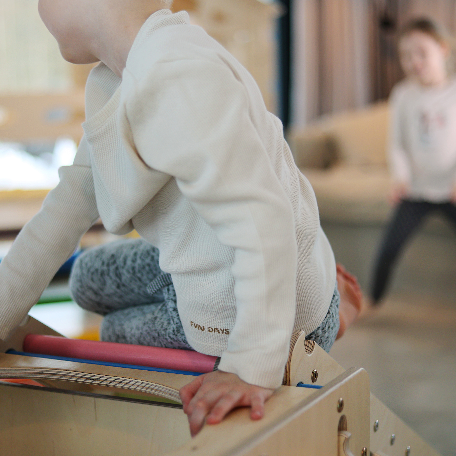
Please tell me the depth of the gray speckled leggings near <146, 297> as seen from the camera. No need to be exact.
=> Around 78 centimetres.
